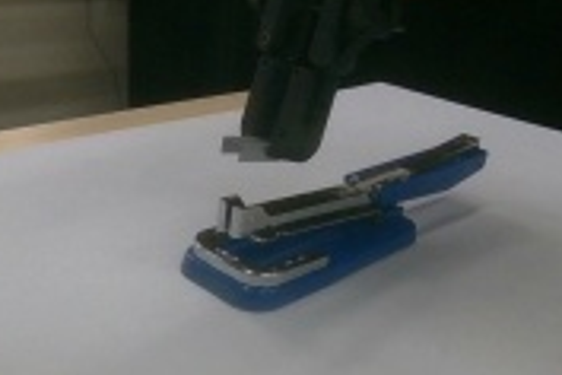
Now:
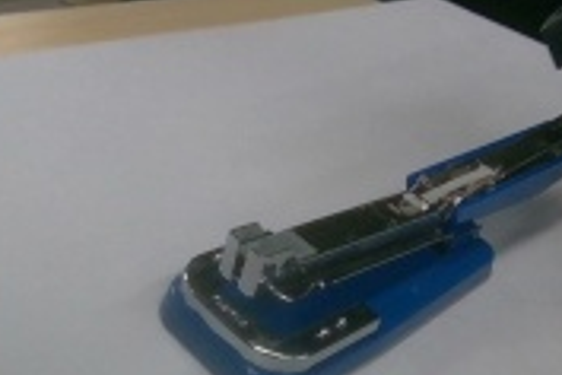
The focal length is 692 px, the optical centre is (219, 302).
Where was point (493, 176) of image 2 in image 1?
[407, 173]
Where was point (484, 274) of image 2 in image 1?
[409, 239]
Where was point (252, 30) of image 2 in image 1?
[234, 113]
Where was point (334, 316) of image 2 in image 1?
[296, 254]
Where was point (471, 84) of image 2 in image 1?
[408, 135]
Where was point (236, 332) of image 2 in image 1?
[231, 264]
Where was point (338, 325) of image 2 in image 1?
[299, 259]
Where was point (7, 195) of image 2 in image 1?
[69, 216]
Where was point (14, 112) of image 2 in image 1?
[66, 172]
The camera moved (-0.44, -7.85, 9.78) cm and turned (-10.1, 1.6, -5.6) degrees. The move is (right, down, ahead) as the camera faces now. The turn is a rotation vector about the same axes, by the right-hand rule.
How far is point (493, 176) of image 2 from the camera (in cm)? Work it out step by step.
Match in image 1: (407, 173)
Lens distortion: small
Corrected for the turn = (407, 173) rotated by (10.1, -1.6, 5.6) degrees = (413, 62)
Parallax in y = 62 − 176 = -114 px
Pixels from centre = 62 − 302 = -240 px
Depth = (focal length × move down − pixels from centre × move ahead) ÷ parallax = (692 × (-7.85) − (-240) × 9.78) ÷ (-114) = (-5432.2 − (-2347.2)) ÷ (-114) = -3085 ÷ (-114) = 27.1 cm
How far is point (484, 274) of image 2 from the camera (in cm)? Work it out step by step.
Match in image 1: (409, 239)
Lens distortion: small
Corrected for the turn = (409, 239) rotated by (10.1, -1.6, 5.6) degrees = (405, 132)
Parallax in y = 132 − 274 = -142 px
Pixels from centre = 132 − 302 = -170 px
Depth = (focal length × move down − pixels from centre × move ahead) ÷ parallax = (692 × (-7.85) − (-170) × 9.78) ÷ (-142) = (-5432.2 − (-1662.6)) ÷ (-142) = -3769.6 ÷ (-142) = 26.5 cm
